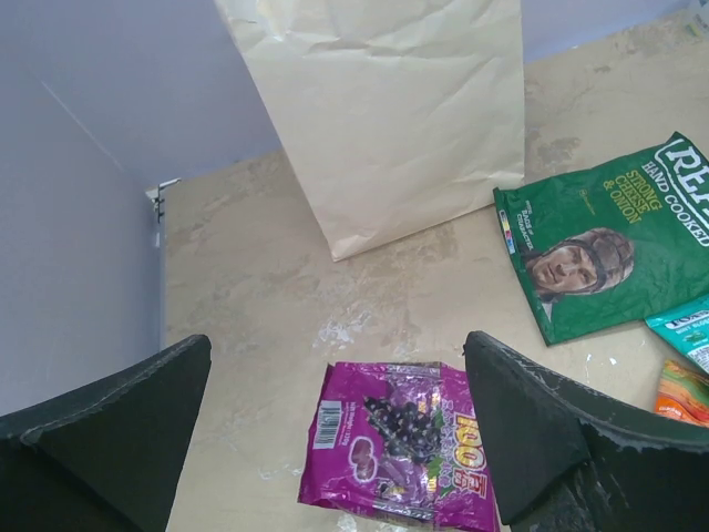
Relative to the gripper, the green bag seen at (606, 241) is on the right.
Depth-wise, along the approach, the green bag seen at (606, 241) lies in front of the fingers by 26 cm.
